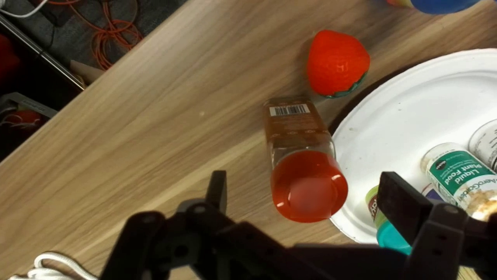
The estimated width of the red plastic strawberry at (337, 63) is 4.2 cm.
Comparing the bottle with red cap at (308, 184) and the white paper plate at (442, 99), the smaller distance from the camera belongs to the bottle with red cap.
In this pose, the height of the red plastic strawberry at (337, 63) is 4.2 cm.
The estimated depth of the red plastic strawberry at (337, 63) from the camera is 19.3 cm.
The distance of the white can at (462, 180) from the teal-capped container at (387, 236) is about 7.7 cm.
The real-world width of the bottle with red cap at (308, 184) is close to 3.8 cm.
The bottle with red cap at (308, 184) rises 10.9 cm from the tabletop.
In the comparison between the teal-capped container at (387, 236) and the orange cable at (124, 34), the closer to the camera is the teal-capped container.
